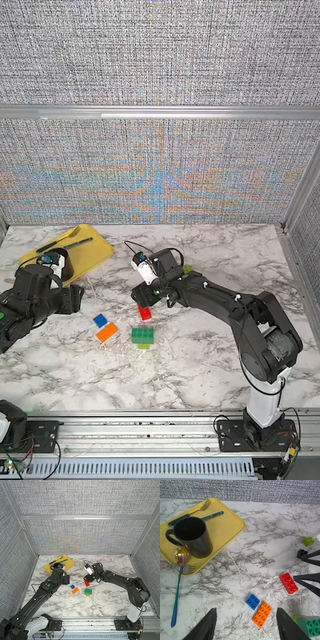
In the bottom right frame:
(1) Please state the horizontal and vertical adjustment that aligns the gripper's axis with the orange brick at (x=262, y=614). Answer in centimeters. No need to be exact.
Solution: Right by 5 centimetres, down by 16 centimetres.
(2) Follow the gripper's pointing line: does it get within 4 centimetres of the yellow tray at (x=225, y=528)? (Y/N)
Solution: N.
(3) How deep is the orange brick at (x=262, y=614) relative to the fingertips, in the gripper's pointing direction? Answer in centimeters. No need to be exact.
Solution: 11 centimetres.
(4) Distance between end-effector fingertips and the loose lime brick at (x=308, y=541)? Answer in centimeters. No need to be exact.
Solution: 42 centimetres.
